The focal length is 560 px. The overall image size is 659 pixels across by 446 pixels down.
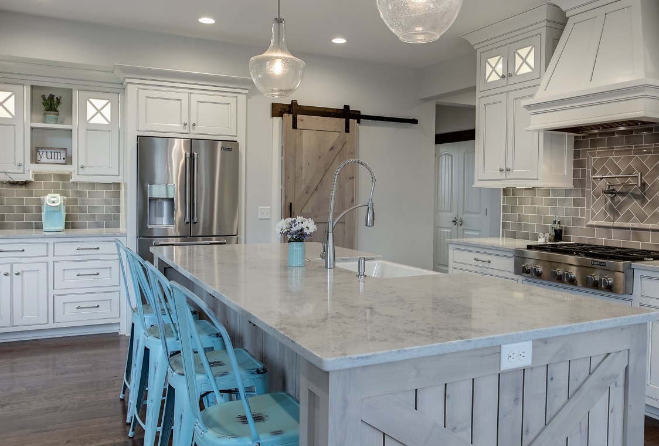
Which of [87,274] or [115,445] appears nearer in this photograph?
[115,445]

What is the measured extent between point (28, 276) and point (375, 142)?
3619 mm

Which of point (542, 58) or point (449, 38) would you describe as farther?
point (449, 38)

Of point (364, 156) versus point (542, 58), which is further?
point (364, 156)

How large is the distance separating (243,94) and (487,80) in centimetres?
228

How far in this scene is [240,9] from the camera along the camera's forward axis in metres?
4.44

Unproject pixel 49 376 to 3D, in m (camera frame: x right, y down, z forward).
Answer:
(-1.94, 1.06, 4.02)

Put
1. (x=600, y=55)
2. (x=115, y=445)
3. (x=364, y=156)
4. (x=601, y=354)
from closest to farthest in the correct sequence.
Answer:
(x=601, y=354) < (x=115, y=445) < (x=600, y=55) < (x=364, y=156)

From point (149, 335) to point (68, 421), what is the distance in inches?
37.6

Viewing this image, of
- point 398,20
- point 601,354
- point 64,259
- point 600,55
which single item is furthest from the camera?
point 64,259

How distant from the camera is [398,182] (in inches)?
252

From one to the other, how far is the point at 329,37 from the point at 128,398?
3490 mm

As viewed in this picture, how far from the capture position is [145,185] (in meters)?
4.98

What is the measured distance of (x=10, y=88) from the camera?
495cm

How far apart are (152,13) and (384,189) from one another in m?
3.02

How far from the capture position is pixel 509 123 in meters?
4.55

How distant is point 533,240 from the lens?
15.8 ft

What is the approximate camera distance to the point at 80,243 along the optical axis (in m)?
5.02

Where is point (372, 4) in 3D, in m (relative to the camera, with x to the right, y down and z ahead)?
(0.33, -1.69, 4.26)

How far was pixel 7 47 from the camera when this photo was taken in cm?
469

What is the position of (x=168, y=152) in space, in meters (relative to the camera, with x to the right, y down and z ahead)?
(-1.43, -0.63, 5.05)

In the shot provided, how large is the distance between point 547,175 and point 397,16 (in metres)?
2.46

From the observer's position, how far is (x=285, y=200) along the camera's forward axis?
579 cm
